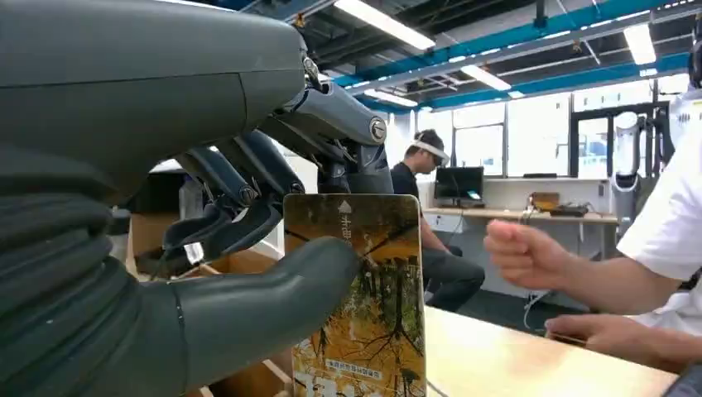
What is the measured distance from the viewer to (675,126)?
1.387 m

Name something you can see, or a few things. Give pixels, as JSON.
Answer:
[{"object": "card", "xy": [364, 307]}]
